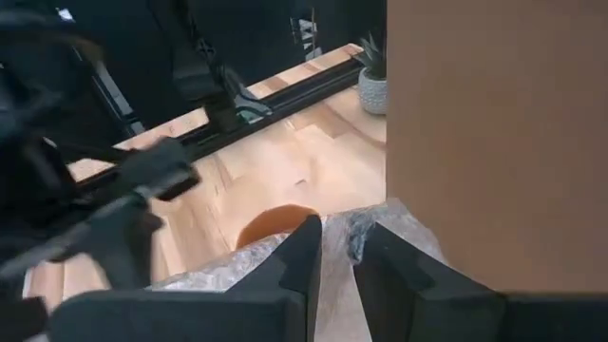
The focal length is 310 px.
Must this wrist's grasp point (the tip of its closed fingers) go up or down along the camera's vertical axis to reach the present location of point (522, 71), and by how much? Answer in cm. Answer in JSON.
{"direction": "up", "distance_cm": 7.0}

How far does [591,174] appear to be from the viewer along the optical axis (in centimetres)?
14.9

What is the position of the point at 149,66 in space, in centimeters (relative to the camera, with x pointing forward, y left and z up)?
(113.7, 57.9, 39.3)

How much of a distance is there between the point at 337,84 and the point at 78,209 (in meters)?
0.554

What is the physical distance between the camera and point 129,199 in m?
0.173

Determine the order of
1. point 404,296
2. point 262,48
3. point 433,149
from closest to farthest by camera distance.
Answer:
point 404,296
point 433,149
point 262,48

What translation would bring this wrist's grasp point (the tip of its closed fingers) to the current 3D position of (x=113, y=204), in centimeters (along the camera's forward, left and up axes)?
(5.8, 11.5, 0.1)

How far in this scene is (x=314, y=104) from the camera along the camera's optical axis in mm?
626

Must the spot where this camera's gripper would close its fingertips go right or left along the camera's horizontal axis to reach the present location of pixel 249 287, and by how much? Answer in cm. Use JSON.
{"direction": "left", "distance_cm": 2.1}

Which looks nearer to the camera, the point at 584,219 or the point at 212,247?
the point at 584,219

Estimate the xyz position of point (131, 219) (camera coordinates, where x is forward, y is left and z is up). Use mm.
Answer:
(175, 100, -27)

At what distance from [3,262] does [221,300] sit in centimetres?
19.8

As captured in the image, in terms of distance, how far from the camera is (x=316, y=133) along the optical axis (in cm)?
55.3

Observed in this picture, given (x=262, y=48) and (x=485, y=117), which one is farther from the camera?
(x=262, y=48)

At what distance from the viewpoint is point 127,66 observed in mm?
1106

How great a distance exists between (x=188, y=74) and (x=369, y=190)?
32.5cm

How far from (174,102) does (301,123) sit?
86.5 cm

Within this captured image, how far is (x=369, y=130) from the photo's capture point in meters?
0.531

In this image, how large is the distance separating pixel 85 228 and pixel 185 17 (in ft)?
1.256

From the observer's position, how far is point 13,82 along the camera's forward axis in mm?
185

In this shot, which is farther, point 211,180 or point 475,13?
point 211,180

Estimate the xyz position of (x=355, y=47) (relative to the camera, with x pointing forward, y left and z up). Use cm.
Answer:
(78.3, -12.9, 31.7)

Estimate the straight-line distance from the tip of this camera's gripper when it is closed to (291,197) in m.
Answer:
0.342

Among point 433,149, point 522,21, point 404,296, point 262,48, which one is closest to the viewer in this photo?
point 404,296

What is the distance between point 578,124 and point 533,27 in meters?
0.051

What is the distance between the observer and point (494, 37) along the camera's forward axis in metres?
0.161

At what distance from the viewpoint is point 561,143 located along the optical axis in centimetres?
15.5
